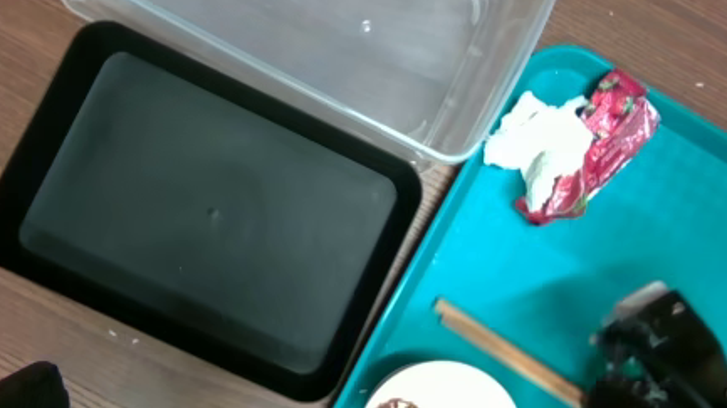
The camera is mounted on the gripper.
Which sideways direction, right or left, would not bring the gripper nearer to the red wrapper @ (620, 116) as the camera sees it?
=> Left
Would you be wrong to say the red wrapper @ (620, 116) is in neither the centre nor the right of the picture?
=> Yes
